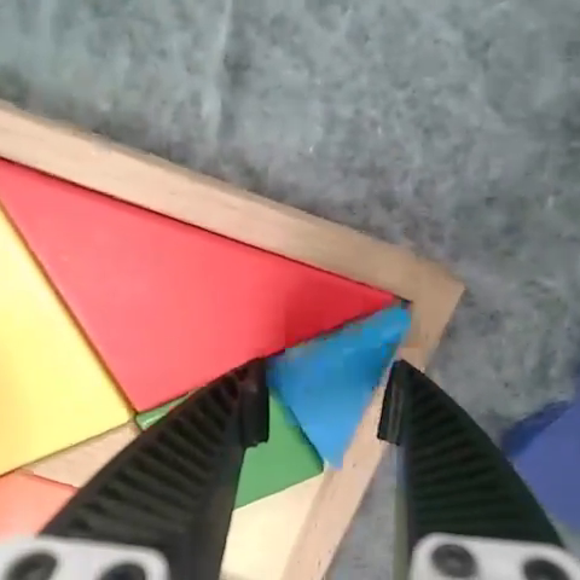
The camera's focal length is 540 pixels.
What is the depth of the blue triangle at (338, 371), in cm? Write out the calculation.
Actual size ≈ 2.2 cm
Edges: (292, 348), (374, 389)
Size in pixels = sqrt((374 - 292)^2 + (389 - 348)^2) = 92 px
Depth = focal length * actual size / size in pixels = 540 * 2.2 / 92 = 12.9 cm
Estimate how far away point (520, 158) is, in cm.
12.4
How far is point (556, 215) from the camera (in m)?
0.128
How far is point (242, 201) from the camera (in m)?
0.120
